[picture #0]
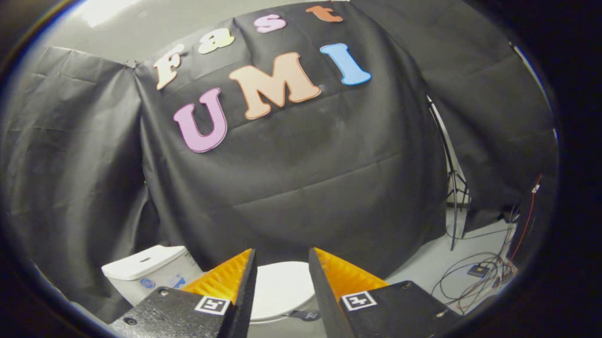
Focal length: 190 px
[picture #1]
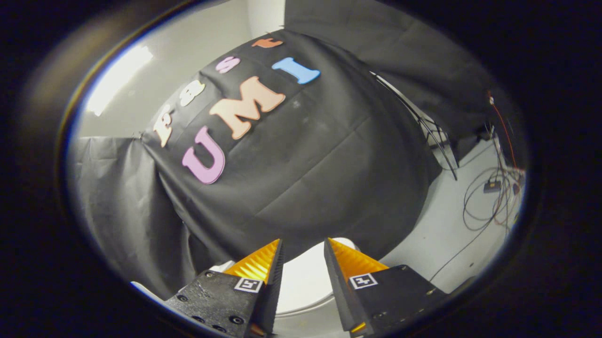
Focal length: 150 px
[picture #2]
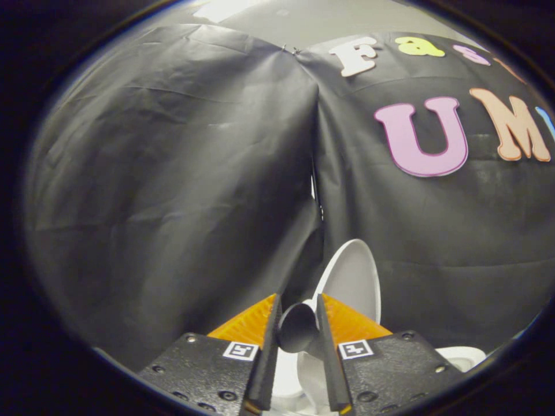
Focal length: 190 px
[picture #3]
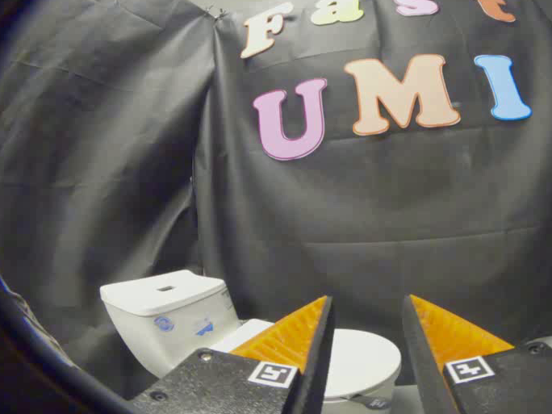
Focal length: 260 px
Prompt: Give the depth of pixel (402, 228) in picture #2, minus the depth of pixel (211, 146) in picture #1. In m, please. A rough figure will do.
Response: -0.27 meters.

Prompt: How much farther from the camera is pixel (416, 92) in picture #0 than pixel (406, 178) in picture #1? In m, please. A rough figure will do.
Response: 0.17 meters.

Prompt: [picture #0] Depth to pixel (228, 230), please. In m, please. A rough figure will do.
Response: About 0.74 meters.

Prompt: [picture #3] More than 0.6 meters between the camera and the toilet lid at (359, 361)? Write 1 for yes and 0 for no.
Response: 0

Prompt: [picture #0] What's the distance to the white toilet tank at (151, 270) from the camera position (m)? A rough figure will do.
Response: About 0.32 meters.

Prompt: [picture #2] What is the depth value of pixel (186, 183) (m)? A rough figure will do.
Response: About 0.38 meters.

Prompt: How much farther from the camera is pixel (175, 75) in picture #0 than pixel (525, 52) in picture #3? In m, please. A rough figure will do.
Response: 0.32 meters.

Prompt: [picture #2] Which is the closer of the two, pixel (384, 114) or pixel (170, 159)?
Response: Pixel (170, 159).

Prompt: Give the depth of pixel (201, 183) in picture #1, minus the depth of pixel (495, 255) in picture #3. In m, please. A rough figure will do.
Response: 0.18 meters.

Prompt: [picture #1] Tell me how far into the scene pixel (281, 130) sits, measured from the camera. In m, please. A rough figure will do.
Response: About 0.69 meters.

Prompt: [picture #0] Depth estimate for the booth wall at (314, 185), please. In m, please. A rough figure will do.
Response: About 0.73 meters.

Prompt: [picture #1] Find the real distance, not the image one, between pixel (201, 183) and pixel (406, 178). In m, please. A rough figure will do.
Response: About 1.11 meters.

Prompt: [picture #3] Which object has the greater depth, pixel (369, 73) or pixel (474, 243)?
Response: Pixel (369, 73).

